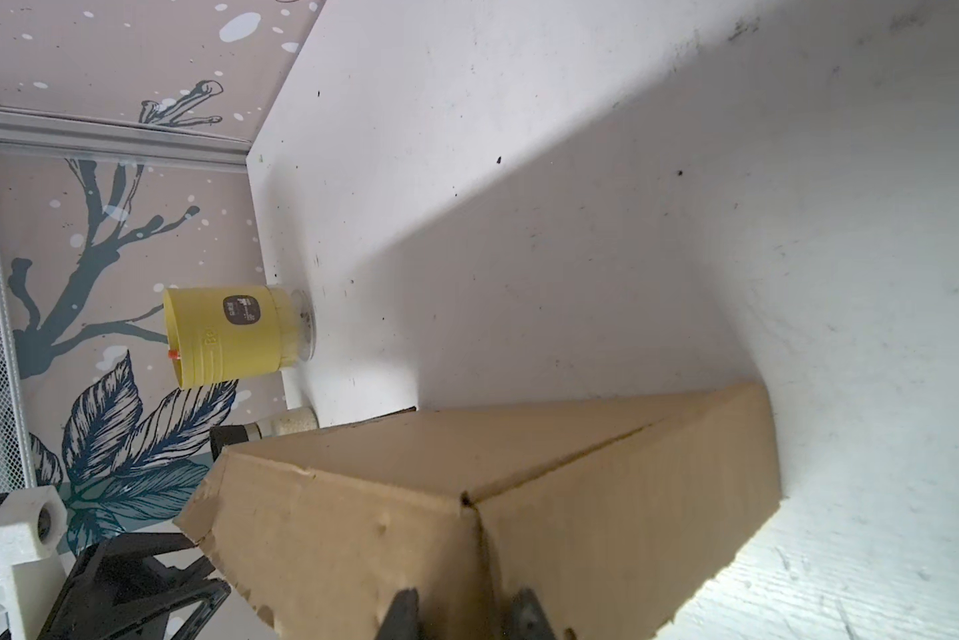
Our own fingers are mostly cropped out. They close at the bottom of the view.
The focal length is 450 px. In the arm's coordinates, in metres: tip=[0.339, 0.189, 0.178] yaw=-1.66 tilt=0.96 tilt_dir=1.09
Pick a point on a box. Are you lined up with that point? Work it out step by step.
Box: at (520, 517)
Going straight down, the gripper lands at: (598, 535)
Gap right in the picture: about 0.003 m
Gap up in the picture: about 0.016 m
Picture right, in the arm's axes = (cos(yaw), sin(yaw)) = (cos(-1.66), sin(-1.66)) = (-0.089, -0.996)
Picture up, in the arm's axes = (-sin(yaw), cos(yaw)) = (0.996, -0.089)
Move = gap right * picture right + gap up * picture up = 0.003 * (-0.089, -0.996) + 0.016 * (0.996, -0.089) = (0.016, -0.004) m
New position = tip + move = (0.339, 0.189) + (0.016, -0.004) = (0.355, 0.185) m
Length of the move = sqrt(0.016^2 + (-0.004)^2) = 0.016 m
Lined up (within 0.02 m)? 0.016 < 0.02, so yes
